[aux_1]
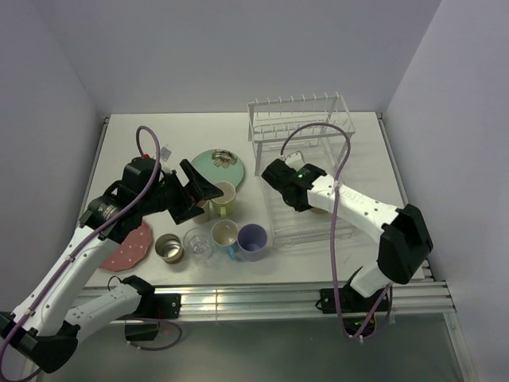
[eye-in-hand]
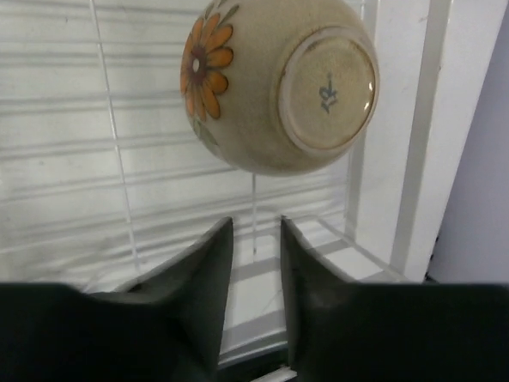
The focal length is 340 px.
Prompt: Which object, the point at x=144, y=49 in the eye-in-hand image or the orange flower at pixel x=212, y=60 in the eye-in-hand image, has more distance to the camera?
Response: Probably the point at x=144, y=49 in the eye-in-hand image.

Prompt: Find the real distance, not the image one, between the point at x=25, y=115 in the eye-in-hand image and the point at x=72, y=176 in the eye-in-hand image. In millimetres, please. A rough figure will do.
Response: My estimate is 44 mm.

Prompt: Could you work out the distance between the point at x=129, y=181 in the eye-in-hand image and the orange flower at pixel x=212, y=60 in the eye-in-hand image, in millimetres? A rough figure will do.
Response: Looks like 123 mm.

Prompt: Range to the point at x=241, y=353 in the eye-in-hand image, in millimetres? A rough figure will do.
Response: 356 mm.

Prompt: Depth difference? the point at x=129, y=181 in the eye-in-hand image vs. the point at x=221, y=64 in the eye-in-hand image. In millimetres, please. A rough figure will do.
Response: Estimated 89 mm.

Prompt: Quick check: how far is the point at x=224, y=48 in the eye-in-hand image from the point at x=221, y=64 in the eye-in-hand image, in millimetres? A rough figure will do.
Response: Roughly 7 mm in a straight line.

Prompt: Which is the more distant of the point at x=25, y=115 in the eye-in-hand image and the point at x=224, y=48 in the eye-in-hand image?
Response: My answer is the point at x=25, y=115 in the eye-in-hand image.

